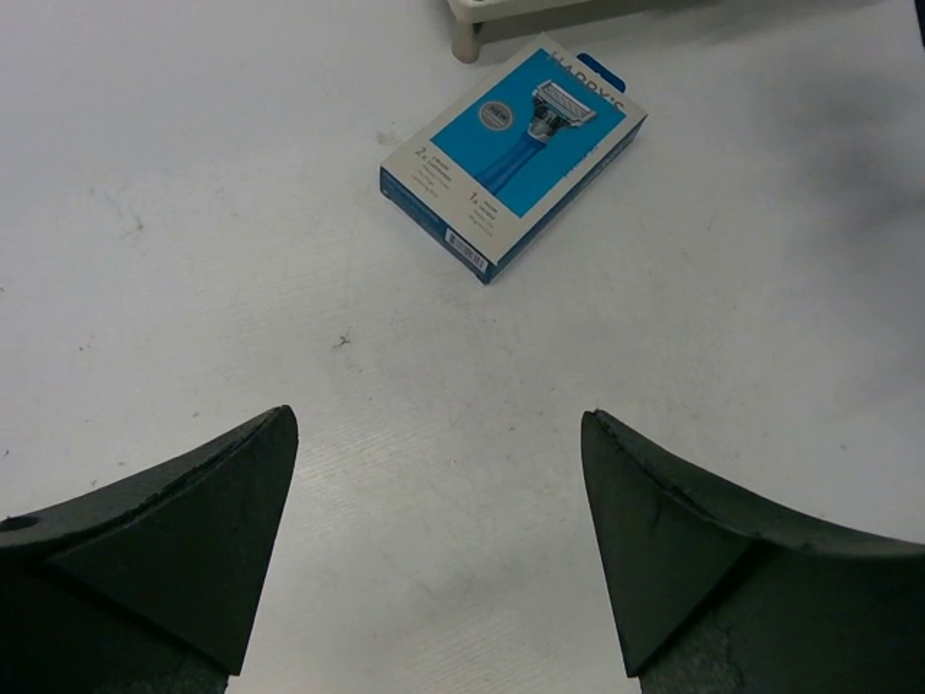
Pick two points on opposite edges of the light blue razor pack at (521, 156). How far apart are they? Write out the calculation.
Real size ≈ 11.3 cm
Edges: (463, 97), (567, 202)
Apparent size = sqrt((567 - 463)^2 + (202 - 97)^2) = 148 px
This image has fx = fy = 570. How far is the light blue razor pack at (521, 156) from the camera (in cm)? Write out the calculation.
Distance = focal length * real size / apparent size = 570 * 11.3 / 148 = 43.5 cm
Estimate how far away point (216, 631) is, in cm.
10.0
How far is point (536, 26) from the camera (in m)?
0.502
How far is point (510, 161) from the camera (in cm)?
41.7
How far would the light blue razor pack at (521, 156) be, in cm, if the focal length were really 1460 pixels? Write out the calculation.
Distance = focal length * real size / apparent size = 1460 * 11.3 / 148 = 111.5 cm
